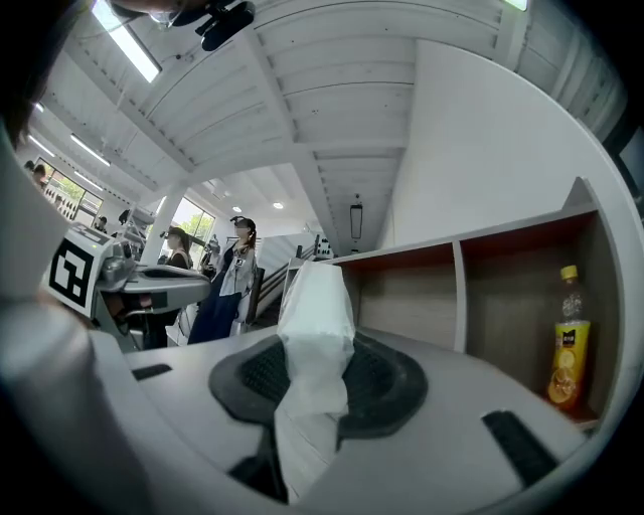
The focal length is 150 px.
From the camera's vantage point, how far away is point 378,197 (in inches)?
94.25

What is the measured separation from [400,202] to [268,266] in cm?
334.4

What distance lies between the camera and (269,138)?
5.118ft

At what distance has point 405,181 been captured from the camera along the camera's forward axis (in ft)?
4.956

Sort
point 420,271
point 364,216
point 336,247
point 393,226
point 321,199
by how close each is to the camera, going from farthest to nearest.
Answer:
1. point 336,247
2. point 364,216
3. point 321,199
4. point 393,226
5. point 420,271

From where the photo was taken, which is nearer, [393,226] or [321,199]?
[393,226]

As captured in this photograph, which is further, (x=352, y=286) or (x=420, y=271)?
(x=352, y=286)

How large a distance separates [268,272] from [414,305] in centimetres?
384.5

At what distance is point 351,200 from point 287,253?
2.833 m

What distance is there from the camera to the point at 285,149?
155.7 cm

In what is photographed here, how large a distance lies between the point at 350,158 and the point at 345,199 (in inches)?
34.68

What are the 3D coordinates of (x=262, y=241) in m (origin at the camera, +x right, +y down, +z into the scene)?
(-1.523, -0.278, 3.721)

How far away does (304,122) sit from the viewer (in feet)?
4.414

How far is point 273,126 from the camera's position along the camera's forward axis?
1.401m

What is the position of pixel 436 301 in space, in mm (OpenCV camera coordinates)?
(266, 113, 295)

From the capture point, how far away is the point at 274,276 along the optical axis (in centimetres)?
378.7

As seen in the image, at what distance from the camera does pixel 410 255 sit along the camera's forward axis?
0.948 feet

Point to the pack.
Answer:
[316,332]
